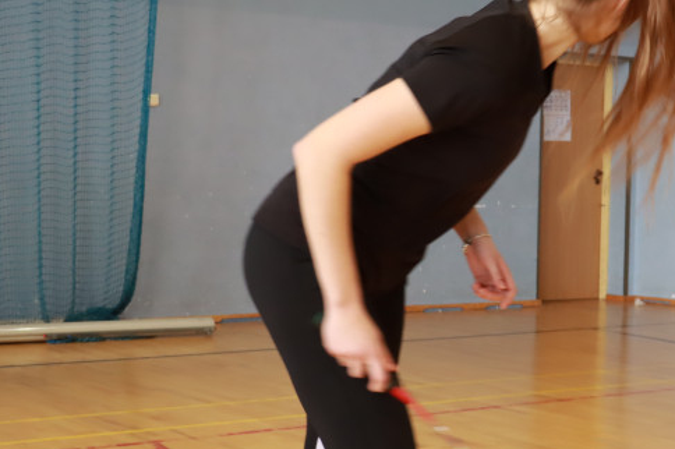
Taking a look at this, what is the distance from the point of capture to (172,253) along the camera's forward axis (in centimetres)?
989

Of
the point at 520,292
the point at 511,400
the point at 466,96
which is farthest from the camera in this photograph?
the point at 520,292

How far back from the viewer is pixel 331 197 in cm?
179

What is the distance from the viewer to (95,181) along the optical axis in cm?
936

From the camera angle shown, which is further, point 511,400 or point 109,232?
point 109,232

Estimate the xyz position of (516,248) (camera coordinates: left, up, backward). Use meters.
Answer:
(-1.73, -0.23, -11.79)

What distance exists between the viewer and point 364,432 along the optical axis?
1.91 meters

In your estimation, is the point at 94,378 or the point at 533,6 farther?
the point at 94,378

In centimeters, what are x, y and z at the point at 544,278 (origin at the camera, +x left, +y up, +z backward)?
(-208, -54, -1223)

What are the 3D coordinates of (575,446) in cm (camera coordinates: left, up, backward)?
(-104, -97, -527)

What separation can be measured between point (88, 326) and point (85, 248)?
0.81 metres

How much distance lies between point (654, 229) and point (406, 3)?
138 inches

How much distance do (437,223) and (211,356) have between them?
628 cm

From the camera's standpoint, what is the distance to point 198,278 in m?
10.0

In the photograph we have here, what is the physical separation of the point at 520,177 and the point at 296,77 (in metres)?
2.60

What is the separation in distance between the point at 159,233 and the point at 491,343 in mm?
2778

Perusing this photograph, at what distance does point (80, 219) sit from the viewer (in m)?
9.32

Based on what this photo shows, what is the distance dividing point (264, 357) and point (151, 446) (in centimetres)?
288

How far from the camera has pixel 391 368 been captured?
1.86 metres

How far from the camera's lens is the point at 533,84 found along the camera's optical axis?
1.90 metres

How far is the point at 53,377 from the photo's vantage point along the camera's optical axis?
7.19m

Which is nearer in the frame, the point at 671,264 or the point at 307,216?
the point at 307,216

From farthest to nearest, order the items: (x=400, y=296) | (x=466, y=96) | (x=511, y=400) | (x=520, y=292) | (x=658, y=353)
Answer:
(x=520, y=292)
(x=658, y=353)
(x=511, y=400)
(x=400, y=296)
(x=466, y=96)
